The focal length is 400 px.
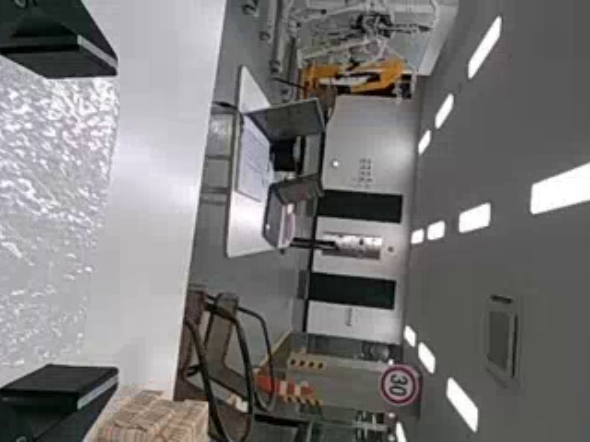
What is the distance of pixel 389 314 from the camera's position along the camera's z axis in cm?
962.9

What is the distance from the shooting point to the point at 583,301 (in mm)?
2734

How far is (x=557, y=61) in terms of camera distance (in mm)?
3424

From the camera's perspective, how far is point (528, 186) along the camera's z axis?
12.353 ft

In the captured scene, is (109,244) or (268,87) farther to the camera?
(268,87)

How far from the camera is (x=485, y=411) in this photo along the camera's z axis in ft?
13.809

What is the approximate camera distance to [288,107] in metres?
1.236

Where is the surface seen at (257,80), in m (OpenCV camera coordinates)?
(-0.377, -1.423, 4.035)

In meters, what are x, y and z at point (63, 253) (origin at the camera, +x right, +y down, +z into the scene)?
(-0.174, 0.024, 0.307)

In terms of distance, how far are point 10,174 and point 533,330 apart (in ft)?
13.080

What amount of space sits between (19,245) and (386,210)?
32.362 feet

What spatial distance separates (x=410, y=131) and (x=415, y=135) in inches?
6.41

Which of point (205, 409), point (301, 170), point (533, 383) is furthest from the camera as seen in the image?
point (533, 383)

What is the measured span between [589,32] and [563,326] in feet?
7.557

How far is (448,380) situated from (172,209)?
5985mm

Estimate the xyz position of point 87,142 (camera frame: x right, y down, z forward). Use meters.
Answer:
(-0.166, -0.063, 0.325)

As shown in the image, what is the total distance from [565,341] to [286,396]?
292.5cm

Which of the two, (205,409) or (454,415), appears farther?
(454,415)

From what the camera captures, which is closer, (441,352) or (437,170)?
(441,352)

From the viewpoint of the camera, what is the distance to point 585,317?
8.866 ft

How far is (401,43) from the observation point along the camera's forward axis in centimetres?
772.5

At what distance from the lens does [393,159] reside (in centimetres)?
977.9

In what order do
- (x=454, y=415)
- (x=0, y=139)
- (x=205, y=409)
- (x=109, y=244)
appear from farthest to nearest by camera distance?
(x=454, y=415), (x=205, y=409), (x=109, y=244), (x=0, y=139)
